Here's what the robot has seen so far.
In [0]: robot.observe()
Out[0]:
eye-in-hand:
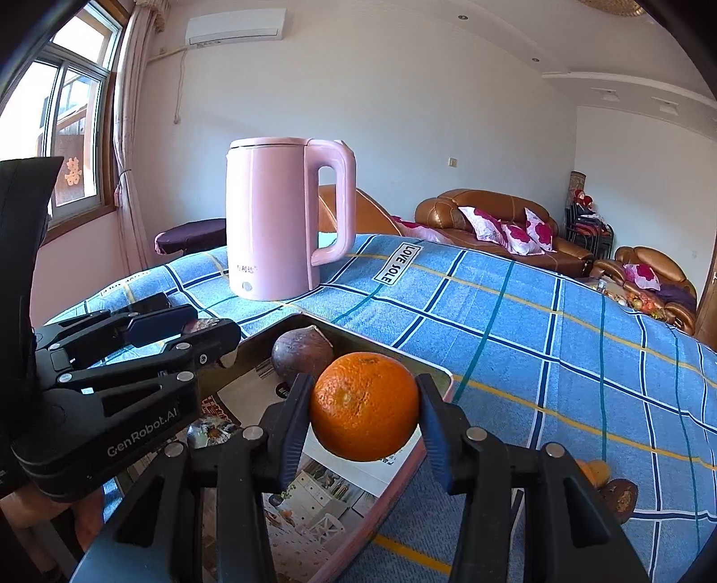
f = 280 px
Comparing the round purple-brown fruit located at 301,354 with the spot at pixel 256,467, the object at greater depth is the round purple-brown fruit located at 301,354.
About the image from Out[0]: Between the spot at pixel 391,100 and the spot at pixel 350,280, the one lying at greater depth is the spot at pixel 391,100.
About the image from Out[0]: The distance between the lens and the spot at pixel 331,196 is 1.19 m.
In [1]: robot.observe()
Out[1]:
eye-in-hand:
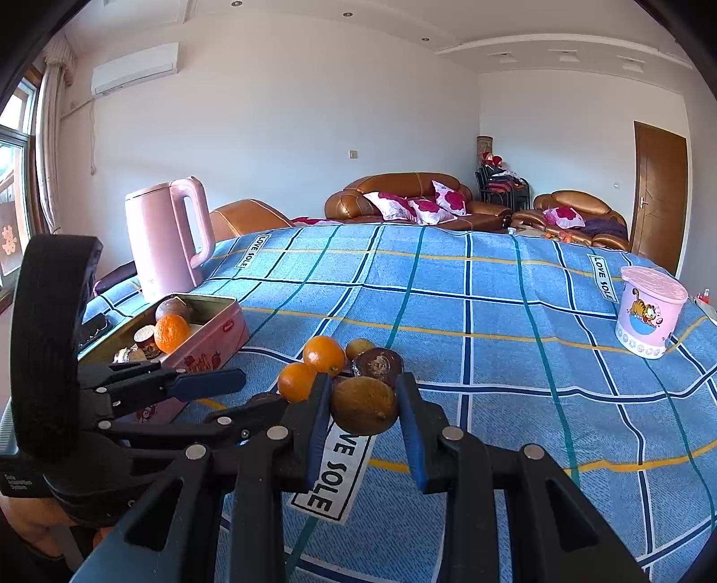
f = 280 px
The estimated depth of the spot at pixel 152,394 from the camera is 0.13 m.
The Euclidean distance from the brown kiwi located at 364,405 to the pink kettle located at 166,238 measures 0.48 m.
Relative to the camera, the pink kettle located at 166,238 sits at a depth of 0.39 m.
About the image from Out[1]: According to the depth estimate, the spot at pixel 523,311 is 0.29 m from the camera.
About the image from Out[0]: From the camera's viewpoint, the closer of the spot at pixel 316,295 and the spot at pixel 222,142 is the spot at pixel 316,295.
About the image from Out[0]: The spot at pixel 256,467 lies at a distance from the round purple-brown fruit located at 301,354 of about 0.13 m.
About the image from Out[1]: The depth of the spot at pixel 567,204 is 2.55 m.
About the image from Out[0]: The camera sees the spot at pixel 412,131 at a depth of 2.09 m.
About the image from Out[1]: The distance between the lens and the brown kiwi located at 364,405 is 0.10 m.
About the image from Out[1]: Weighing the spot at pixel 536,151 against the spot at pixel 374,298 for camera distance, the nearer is the spot at pixel 374,298.
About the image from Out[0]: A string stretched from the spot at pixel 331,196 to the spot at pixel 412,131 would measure 1.54 m.
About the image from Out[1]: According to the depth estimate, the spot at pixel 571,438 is 0.13 m from the camera.
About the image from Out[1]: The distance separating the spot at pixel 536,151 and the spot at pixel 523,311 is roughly 4.18 m.
